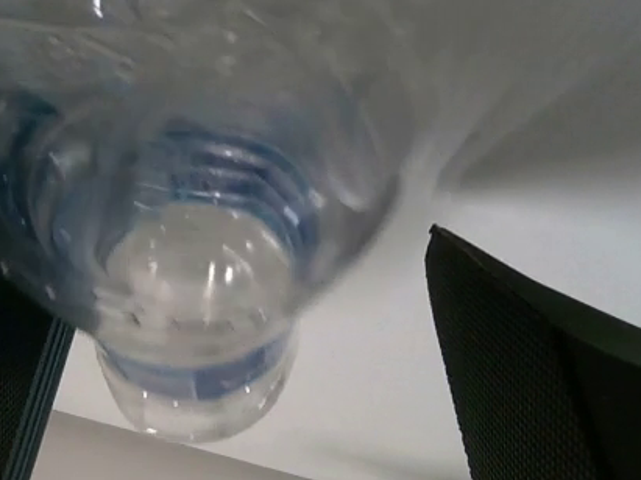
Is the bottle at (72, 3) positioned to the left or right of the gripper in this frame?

Left.

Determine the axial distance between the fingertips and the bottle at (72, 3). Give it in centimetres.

0.9 centimetres.

